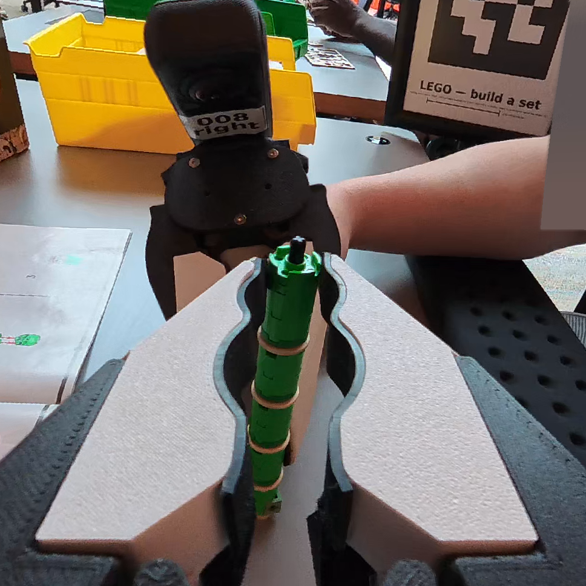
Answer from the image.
Distance from camera to pixel (32, 123): does it exceed 12 inches? Answer in JSON. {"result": true}
Checking: how far is pixel (468, 362) from my camera right now (inches)? Answer in JSON. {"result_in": 3.7}
Quick one: depth of pixel (139, 505) (inches)? Answer in JSON. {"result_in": 2.7}
What's the depth of pixel (388, 466) in this frame (inches)? Answer in JSON. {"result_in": 2.9}
depth of pixel (117, 373)
(in inches) Answer in JSON. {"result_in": 3.6}
Give the depth of pixel (318, 167) relative to the camera. (in inches) Answer in JSON. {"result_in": 22.9}
how far is pixel (117, 373) from pixel (139, 505) in real life
(in inches) Answer in JSON. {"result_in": 1.2}
